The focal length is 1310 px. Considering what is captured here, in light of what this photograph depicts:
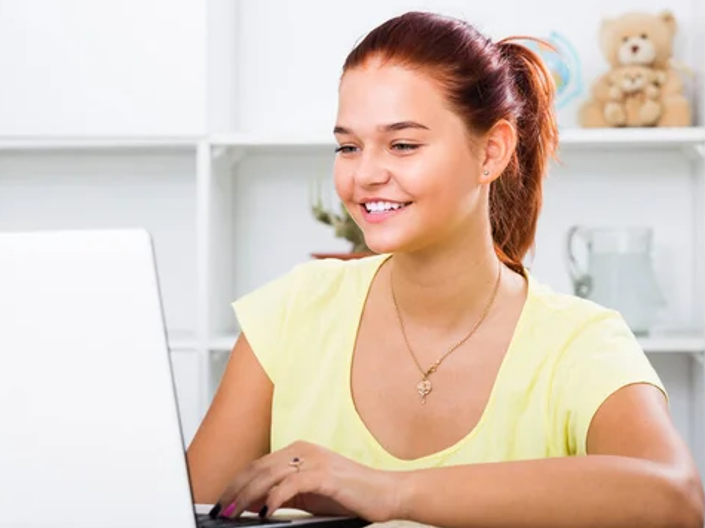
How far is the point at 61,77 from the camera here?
302cm

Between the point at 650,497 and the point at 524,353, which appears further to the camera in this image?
the point at 524,353

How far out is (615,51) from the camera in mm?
3019

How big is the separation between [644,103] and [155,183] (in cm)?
123

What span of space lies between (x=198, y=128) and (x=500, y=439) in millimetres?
1564

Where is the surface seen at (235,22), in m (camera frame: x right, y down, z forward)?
(-0.29, -0.60, 3.29)

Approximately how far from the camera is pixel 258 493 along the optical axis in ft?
4.01

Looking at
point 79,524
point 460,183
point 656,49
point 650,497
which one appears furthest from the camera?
point 656,49

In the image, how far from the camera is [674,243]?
3.19 m

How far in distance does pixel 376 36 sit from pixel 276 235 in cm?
167

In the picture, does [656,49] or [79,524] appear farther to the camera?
[656,49]

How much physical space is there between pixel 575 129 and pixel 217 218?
0.86m

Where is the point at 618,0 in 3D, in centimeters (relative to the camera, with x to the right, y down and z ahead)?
(65, -64, 319)

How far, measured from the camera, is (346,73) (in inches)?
65.7

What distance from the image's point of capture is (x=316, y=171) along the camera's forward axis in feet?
10.8

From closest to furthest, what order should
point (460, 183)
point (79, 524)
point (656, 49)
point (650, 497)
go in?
point (79, 524), point (650, 497), point (460, 183), point (656, 49)

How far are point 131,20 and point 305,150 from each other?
532 millimetres

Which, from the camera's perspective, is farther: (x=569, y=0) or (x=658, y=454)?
(x=569, y=0)

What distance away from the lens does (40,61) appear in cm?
302

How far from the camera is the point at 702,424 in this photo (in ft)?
9.61

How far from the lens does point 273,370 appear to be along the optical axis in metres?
1.78

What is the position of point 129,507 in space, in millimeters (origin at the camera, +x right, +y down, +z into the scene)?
(-175, 191, 1028)

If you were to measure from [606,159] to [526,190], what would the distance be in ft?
4.59
